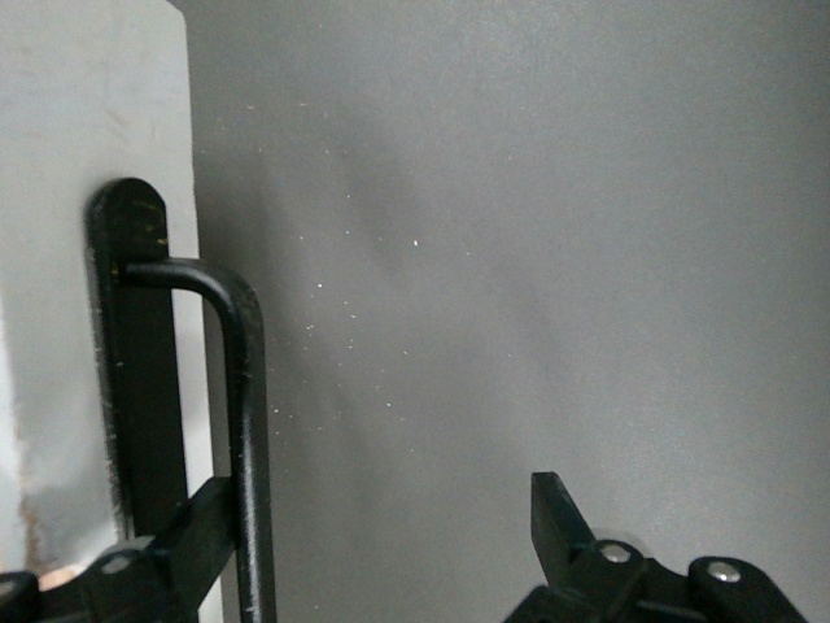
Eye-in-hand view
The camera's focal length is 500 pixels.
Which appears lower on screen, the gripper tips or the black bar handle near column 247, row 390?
The gripper tips
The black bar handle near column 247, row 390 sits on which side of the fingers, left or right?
Left
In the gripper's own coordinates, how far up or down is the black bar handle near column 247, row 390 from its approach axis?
Up by 1.8 inches
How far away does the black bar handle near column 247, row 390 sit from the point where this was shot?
5.2 inches
